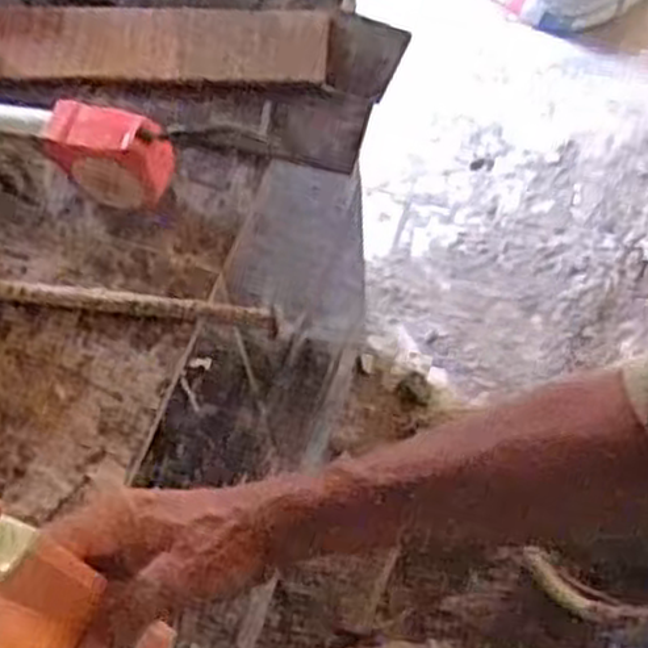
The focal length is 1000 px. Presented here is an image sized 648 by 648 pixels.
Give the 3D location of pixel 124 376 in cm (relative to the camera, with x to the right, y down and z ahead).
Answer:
(-13.8, 3.7, 69.5)

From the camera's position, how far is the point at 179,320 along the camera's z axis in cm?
70.5

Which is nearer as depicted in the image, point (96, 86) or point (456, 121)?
point (96, 86)

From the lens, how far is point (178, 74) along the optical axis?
2.586 ft

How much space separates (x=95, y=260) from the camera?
742mm

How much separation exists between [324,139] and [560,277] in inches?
34.60

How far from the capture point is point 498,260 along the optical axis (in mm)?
1594

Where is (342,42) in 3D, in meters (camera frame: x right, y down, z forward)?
(0.014, -0.214, 0.790)

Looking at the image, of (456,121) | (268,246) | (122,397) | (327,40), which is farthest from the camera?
(456,121)

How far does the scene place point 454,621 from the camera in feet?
4.338

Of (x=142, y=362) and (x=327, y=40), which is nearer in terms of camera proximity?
(x=142, y=362)

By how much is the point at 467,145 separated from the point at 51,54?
1.017 metres

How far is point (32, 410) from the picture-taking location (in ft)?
2.252

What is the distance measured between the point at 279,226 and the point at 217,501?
3.458ft

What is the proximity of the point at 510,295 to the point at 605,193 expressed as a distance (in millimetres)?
247

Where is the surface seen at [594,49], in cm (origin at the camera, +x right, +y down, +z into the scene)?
(47.9, -48.3, 181.0)

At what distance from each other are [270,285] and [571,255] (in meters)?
0.479

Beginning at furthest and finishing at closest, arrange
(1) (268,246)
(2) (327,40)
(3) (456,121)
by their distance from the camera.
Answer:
(3) (456,121) > (1) (268,246) > (2) (327,40)

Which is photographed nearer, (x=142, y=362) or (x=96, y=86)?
(x=142, y=362)

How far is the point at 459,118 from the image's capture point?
5.663 feet

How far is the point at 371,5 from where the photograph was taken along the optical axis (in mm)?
1855

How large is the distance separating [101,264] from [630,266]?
106.8 cm

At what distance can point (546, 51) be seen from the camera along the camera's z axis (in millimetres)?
1797
